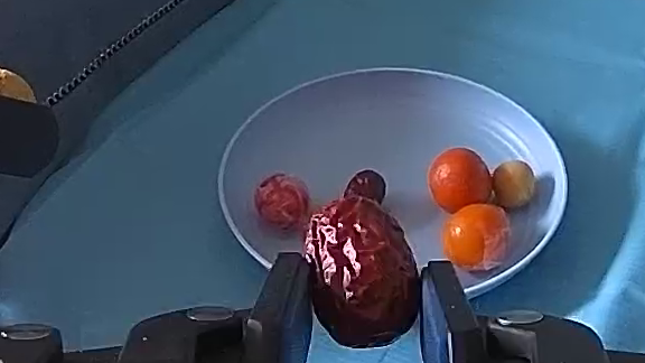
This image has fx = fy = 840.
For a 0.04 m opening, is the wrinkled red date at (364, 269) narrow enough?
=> Yep.
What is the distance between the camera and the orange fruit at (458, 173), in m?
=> Roughly 0.455 m.
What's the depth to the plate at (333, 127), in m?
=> Roughly 0.520 m.
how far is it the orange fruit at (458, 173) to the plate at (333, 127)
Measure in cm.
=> Roughly 9.9 cm.
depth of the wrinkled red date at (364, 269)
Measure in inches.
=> Roughly 5.1 in.
